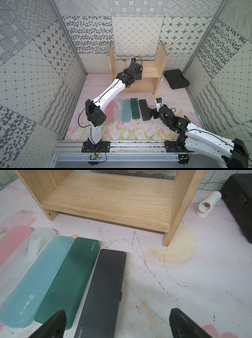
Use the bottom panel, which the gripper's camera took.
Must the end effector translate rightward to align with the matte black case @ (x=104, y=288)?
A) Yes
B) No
B
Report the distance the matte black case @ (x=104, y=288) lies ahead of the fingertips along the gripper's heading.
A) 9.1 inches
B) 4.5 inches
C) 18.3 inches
B
